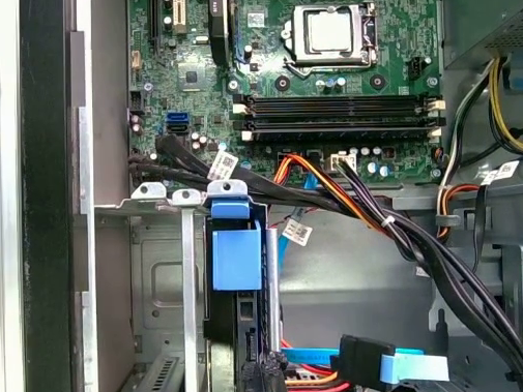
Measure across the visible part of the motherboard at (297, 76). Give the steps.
Physical size ≈ 24.6 cm
Edge pixels: (128, 76), (439, 76)
Size in pixels = 439 - 128 = 311 px
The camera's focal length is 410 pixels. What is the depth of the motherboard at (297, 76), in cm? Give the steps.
Depth = focal length · physical size / size in pixels = 410 · 24.6 / 311 = 32.4 cm
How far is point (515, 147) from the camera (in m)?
0.289
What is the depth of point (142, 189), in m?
0.180
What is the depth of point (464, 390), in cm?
28.9
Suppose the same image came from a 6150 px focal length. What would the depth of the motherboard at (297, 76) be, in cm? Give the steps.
Depth = focal length · physical size / size in pixels = 6150 · 24.6 / 311 = 486.5 cm
